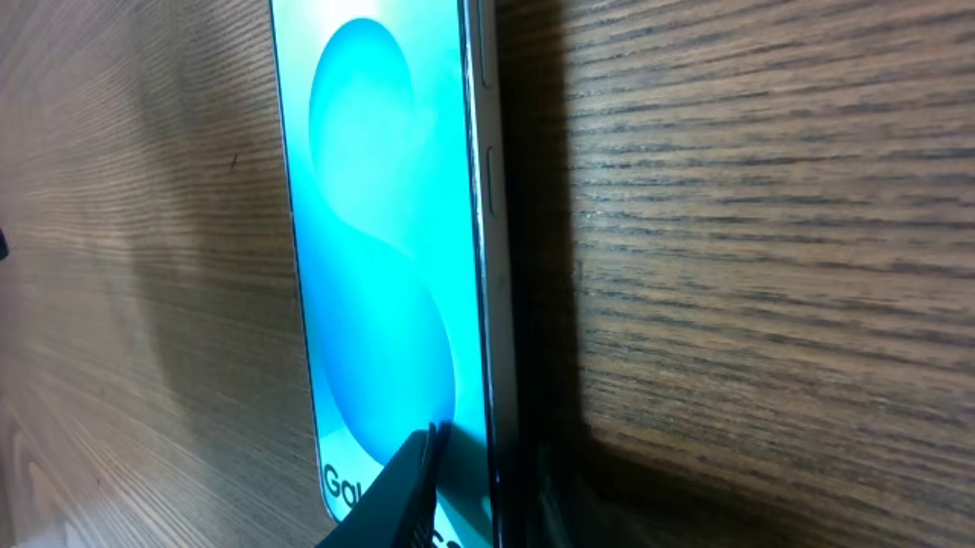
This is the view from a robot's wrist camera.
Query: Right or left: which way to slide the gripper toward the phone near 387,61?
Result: Left, I think.
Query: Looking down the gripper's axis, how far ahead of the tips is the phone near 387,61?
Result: I'd say 0.028 m.
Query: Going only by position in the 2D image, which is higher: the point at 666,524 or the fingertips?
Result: In the 2D image, the fingertips appear higher than the point at 666,524.
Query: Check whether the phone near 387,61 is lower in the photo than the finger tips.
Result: No.
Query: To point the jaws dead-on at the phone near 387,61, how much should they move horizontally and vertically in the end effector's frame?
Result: The gripper should go 0.018 m left and 0.069 m up.
